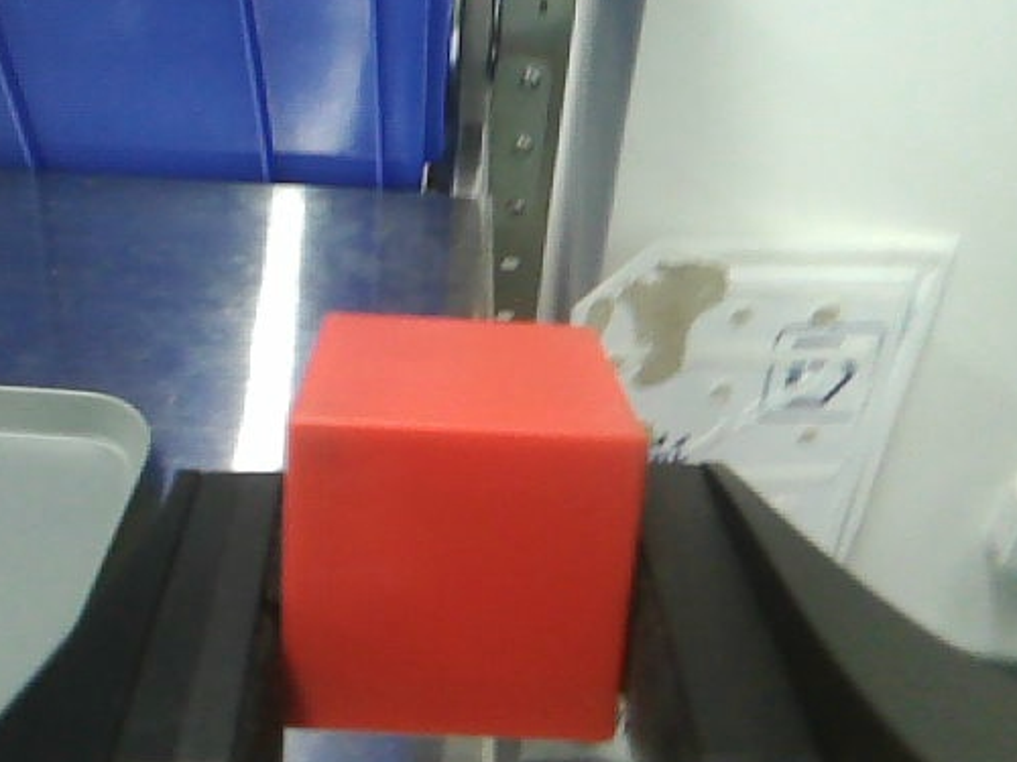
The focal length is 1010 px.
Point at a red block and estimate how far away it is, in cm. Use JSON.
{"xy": [464, 474], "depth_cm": 9.2}
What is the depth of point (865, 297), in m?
0.844
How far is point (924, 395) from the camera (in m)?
0.912
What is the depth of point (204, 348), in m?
0.439
